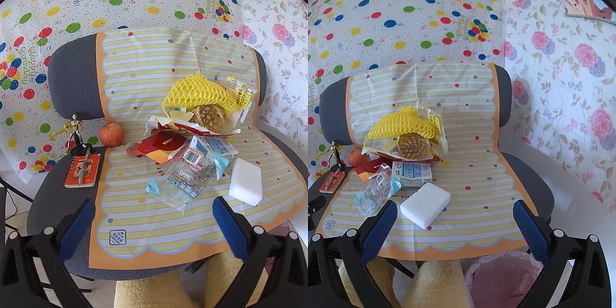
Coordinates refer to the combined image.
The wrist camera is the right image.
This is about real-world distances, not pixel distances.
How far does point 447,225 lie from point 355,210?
245mm

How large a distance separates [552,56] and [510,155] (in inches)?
20.23

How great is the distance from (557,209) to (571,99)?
0.536 metres

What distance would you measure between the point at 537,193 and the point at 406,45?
2.521 feet

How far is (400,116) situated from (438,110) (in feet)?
0.571

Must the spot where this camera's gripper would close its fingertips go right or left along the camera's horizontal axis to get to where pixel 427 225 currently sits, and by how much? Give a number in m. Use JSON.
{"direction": "left", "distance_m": 0.063}

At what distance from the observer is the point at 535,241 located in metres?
0.069

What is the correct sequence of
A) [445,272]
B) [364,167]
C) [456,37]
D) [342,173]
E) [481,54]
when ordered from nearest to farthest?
[445,272] < [364,167] < [342,173] < [456,37] < [481,54]

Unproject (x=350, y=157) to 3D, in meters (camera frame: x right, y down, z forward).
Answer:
(-0.415, 0.006, 0.432)

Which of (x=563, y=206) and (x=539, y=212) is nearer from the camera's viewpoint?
(x=539, y=212)

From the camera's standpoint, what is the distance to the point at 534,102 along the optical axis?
65.1 cm

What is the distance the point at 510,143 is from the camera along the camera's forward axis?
89.5cm

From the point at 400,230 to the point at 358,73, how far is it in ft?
1.861

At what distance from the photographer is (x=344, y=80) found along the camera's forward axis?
38.1 centimetres

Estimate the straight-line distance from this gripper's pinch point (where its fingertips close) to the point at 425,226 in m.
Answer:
0.177

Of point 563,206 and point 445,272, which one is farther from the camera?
point 563,206

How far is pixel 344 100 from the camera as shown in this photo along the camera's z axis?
39.4cm

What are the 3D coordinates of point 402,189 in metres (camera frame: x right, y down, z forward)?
(-0.159, 0.093, 0.360)

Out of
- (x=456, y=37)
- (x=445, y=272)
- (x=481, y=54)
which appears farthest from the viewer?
(x=481, y=54)

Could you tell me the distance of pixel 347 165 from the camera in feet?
1.998

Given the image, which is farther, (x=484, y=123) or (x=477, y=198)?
(x=484, y=123)

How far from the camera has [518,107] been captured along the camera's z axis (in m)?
0.760

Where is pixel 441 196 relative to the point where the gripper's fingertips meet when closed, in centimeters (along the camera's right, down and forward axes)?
(-3.9, 5.2, 18.7)

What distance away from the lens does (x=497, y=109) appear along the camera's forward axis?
527mm

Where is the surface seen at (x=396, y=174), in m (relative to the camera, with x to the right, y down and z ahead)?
(-0.163, 0.051, 0.333)

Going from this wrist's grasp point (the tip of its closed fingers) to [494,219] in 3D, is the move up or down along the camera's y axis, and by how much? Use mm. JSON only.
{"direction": "down", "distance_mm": 104}

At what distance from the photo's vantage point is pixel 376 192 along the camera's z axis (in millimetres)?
298
